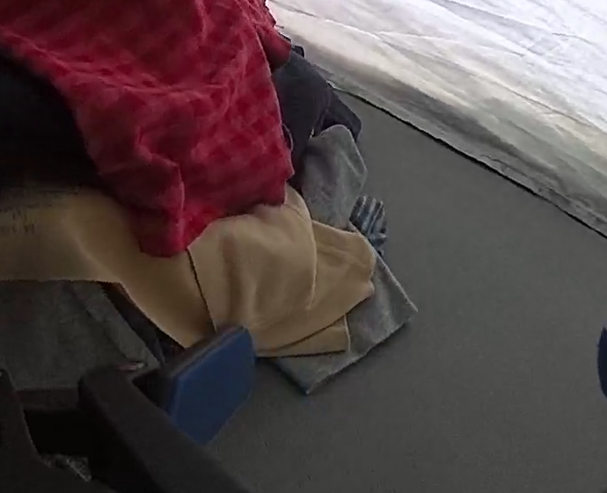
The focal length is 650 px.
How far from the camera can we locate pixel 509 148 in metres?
0.518

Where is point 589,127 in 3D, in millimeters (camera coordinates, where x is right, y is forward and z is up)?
(229, 486, 94)

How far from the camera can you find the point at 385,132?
0.533 meters

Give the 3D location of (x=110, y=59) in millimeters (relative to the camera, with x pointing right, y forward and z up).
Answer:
(-89, 277, 80)

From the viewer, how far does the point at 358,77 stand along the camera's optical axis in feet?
1.861

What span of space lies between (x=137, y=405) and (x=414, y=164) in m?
0.441

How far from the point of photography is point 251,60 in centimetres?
32.9

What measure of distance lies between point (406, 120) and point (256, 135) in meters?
0.263

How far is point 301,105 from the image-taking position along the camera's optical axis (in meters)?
0.383

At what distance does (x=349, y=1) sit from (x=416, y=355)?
0.332 metres

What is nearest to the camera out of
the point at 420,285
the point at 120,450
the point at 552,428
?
the point at 120,450

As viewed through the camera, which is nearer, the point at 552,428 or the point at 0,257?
the point at 0,257

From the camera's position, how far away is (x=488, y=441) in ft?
1.073

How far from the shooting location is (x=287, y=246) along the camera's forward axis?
310mm

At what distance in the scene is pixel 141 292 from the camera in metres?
0.271

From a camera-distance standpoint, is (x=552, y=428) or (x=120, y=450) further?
(x=552, y=428)

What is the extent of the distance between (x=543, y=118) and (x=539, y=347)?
216 mm
